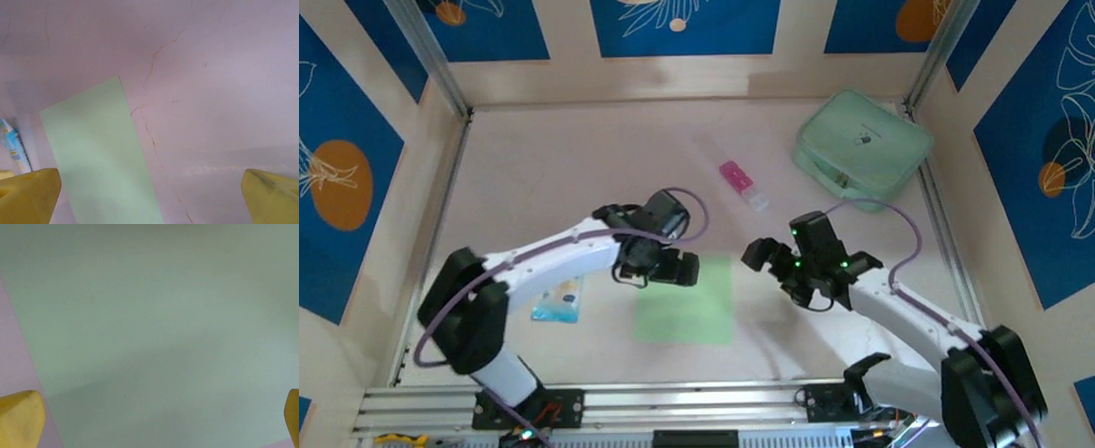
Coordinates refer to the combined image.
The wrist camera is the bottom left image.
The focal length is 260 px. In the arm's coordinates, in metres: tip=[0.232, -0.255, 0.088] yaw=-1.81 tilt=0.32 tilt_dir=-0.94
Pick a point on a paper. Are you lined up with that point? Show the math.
Paper: pixel (172, 314)
Going straight down, the gripper lands at: (140, 341)
Error right in the image ~ 0.021 m
Error up in the image ~ 0.016 m
Image right, in the arm's axes = (cos(yaw), sin(yaw)) = (cos(-1.81), sin(-1.81)) = (-0.237, -0.972)
Image up, in the arm's axes = (-sin(yaw), cos(yaw)) = (0.972, -0.237)
Move = error right * image right + error up * image up = 0.021 * (-0.237, -0.972) + 0.016 * (0.972, -0.237) = (0.011, -0.024) m
Goal = tip + move = (0.232, -0.255) + (0.011, -0.024) = (0.243, -0.279) m
Distance to move = sqrt(0.011**2 + (-0.024)**2) = 0.026 m
Lined up (within 0.02 m)? 0.026 >= 0.02, so no
